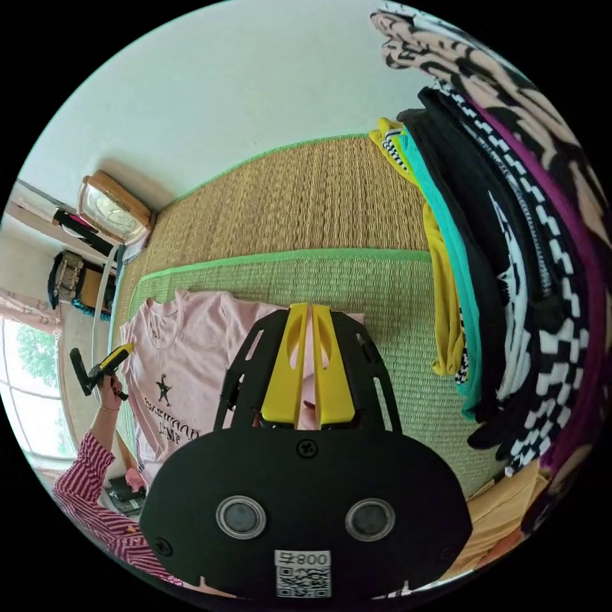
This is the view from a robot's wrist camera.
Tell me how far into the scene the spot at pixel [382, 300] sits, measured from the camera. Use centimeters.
18 centimeters.

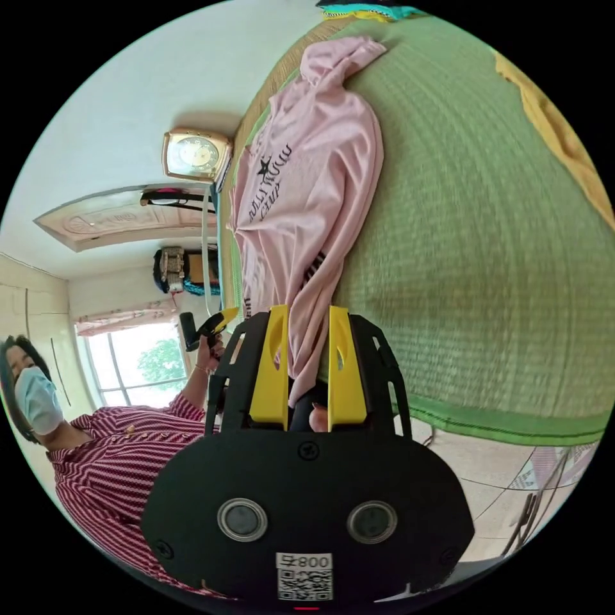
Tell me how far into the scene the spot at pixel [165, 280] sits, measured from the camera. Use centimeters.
156 centimeters.

